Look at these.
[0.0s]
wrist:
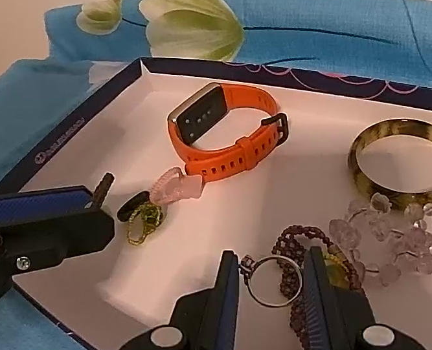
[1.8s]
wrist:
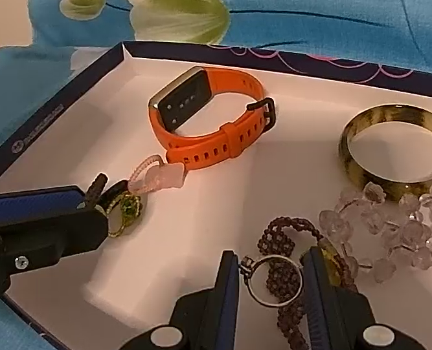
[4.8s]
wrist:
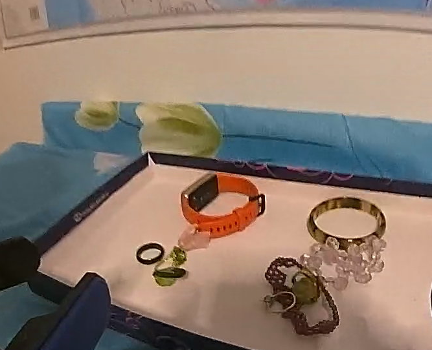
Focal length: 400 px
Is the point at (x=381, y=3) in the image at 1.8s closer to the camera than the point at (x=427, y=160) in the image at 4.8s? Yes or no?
yes
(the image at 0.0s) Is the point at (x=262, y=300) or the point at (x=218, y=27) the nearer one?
the point at (x=262, y=300)
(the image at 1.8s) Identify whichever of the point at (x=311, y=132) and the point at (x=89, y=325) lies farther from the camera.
the point at (x=311, y=132)
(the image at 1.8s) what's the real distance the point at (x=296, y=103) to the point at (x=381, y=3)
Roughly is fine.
10 centimetres
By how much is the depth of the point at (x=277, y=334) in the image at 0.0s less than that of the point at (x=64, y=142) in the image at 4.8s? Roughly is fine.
44 centimetres
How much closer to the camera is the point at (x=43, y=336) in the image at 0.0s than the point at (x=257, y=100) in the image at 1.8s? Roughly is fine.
5 centimetres
